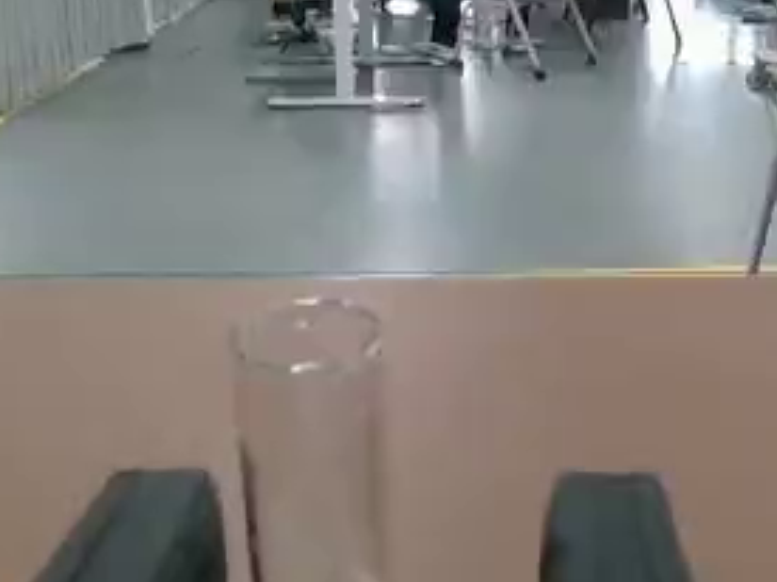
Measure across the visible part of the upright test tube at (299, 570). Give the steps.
Physical size ≈ 1.7 cm
Endpoints: (252, 575), (384, 563)
Apparent size = √((384 - 252)² + (575 - 563)²) = 133 px
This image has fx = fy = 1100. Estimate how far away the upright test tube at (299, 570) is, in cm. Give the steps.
Distance from the camera = focal length · physical size / apparent size = 1100 · 1.7 / 133 = 14.1 cm
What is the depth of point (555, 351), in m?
0.537
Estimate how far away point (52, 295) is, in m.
0.612
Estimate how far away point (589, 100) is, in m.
4.720
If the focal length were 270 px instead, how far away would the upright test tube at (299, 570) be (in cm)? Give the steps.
Distance from the camera = focal length · physical size / apparent size = 270 · 1.7 / 133 = 3.5 cm
